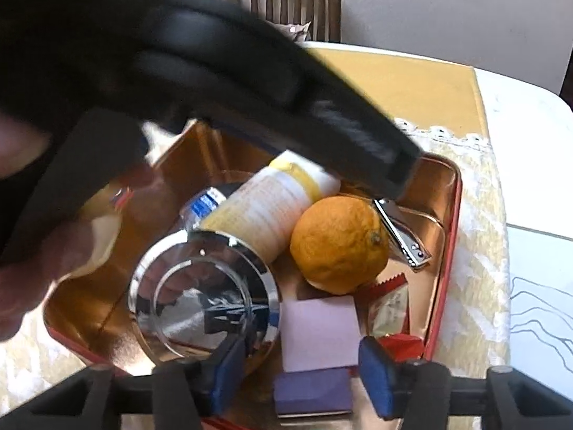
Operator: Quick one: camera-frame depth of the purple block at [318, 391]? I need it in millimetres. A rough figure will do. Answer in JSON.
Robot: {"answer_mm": 180}
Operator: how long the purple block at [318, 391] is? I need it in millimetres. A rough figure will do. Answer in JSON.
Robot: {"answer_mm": 38}
